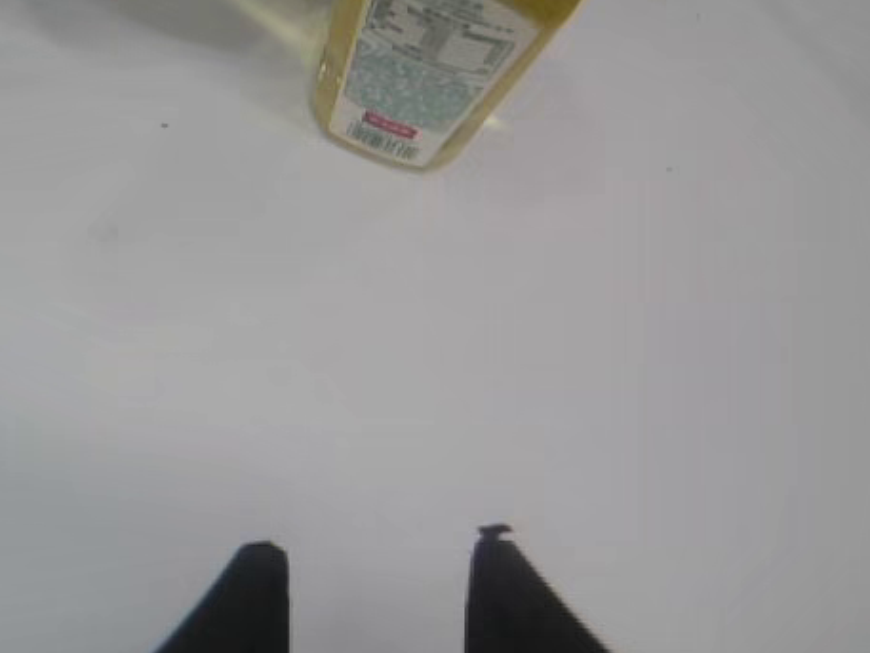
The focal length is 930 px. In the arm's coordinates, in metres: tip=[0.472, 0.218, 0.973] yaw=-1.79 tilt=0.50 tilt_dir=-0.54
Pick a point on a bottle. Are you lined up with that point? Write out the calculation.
Bottle: pixel (438, 35)
Spot straight below the gripper: (268, 516)
Offset right in the image ≈ 0.034 m
Offset up in the image ≈ 0.128 m
Image right, in the arm's axes = (cos(yaw), sin(yaw)) = (cos(-1.79), sin(-1.79)) = (-0.217, -0.976)
Image up, in the arm's axes = (-sin(yaw), cos(yaw)) = (0.976, -0.217)
Move = offset right × image right + offset up × image up = 0.034 × (-0.217, -0.976) + 0.128 × (0.976, -0.217) = (0.118, -0.061) m
Goal = tip + move = (0.472, 0.218) + (0.118, -0.061) = (0.590, 0.157) m
Length of the move = √(0.118² + (-0.061)²) = 0.133 m
Lined up (within 0.02 m)? 0.133 ≥ 0.02, so no
